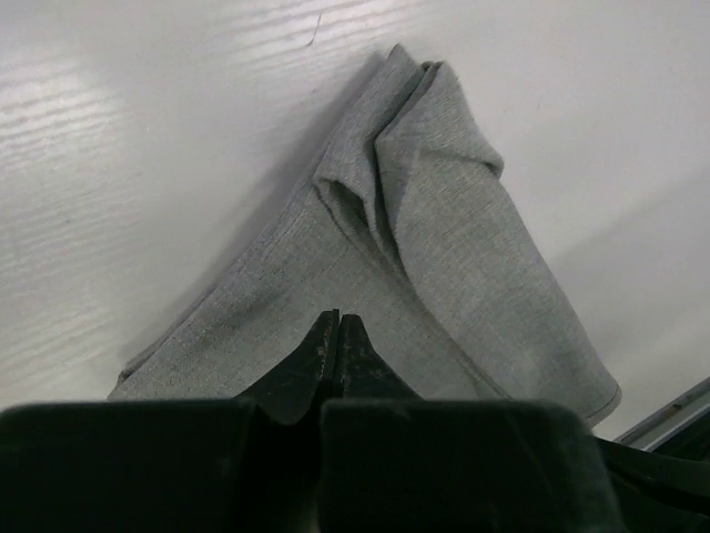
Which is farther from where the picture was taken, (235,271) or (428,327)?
(428,327)

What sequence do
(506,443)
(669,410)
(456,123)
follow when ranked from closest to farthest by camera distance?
(506,443)
(456,123)
(669,410)

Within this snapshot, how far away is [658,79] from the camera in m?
0.239

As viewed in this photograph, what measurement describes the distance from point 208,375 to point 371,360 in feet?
0.395

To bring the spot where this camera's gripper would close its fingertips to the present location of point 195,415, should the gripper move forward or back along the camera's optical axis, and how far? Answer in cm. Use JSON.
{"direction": "back", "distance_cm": 11.7}

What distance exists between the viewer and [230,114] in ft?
0.529

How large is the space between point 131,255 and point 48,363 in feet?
0.175

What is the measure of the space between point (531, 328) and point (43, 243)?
23.0 centimetres

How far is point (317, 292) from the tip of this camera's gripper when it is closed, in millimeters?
45

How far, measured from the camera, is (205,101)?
156 mm

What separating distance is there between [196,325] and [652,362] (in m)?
0.345

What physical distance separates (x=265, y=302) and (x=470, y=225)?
0.100 metres

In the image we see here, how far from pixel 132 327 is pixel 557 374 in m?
0.233

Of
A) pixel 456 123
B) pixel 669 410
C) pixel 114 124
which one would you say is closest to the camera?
pixel 114 124

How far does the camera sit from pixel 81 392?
0.573 ft

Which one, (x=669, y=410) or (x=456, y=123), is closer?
(x=456, y=123)

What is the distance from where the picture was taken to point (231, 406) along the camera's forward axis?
3.6 centimetres

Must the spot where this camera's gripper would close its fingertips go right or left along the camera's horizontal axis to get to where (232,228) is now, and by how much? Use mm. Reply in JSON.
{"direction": "left", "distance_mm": 45}

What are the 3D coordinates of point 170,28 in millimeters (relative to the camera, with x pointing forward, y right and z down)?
(145, -63, -82)

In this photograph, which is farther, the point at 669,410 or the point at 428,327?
the point at 669,410

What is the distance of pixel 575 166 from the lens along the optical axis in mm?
237

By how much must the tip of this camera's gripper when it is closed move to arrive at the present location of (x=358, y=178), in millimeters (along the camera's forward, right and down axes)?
(17, 6, -52)

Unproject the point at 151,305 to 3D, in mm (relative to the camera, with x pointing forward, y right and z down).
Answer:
(174, -83, 13)

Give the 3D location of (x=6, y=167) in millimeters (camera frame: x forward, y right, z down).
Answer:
(140, -115, -34)

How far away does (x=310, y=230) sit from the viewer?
0.183 metres

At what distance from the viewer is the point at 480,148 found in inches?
7.20

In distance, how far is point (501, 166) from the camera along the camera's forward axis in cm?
19.6
